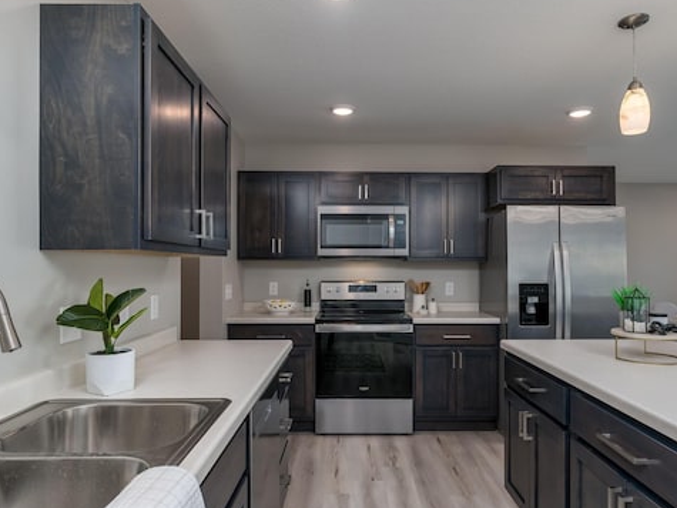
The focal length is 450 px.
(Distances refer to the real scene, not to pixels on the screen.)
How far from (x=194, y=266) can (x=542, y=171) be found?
2.86m

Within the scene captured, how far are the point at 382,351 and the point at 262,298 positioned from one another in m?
1.30

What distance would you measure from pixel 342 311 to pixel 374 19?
8.08 ft

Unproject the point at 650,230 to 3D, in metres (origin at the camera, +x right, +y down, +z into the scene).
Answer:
(4.32, -0.32, 6.05)

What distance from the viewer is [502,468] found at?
286 cm

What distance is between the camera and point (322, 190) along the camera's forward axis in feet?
12.7

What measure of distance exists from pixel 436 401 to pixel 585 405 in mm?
2120

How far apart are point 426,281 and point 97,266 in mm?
2936

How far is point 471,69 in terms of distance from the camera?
8.47 feet

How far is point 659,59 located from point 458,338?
7.36 ft

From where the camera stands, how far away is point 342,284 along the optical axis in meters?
3.99

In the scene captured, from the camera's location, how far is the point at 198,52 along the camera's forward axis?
2.46 meters

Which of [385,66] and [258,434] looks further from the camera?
[385,66]

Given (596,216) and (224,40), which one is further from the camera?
(596,216)

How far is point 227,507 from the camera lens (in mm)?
1215

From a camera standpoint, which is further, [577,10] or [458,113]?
[458,113]

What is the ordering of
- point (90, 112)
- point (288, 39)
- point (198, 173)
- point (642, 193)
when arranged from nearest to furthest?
point (90, 112)
point (198, 173)
point (288, 39)
point (642, 193)

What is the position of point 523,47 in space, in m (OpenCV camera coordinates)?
(0.97, -1.07, 2.32)

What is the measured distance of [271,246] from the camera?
3.90 meters

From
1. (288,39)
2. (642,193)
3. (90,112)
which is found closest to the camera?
(90,112)

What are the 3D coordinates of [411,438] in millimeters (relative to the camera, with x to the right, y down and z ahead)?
(562, 1418, 3422)

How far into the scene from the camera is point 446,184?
3897 mm

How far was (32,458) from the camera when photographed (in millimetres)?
956
